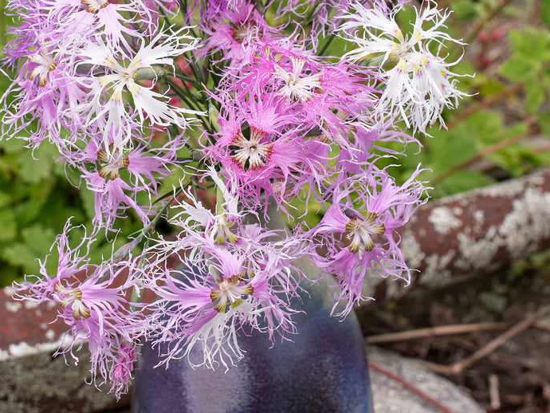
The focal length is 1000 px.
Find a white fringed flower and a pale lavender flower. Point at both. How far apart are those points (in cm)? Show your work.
White fringed flower: pixel (407, 62), depth ≈ 35.8 cm
Pale lavender flower: pixel (365, 231), depth ≈ 37.3 cm
Gap across the image ≈ 6.4 cm
Depth gap = 37.3 − 35.8 = 1.5 cm
Total distance = √(gap across the image² + depth gap²) = √(6.4² + 1.5²) = 6.6 cm
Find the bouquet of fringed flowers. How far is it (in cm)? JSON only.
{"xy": [221, 82], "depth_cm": 37.4}
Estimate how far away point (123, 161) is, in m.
0.378
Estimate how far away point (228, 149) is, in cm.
36.4
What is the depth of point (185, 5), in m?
0.383
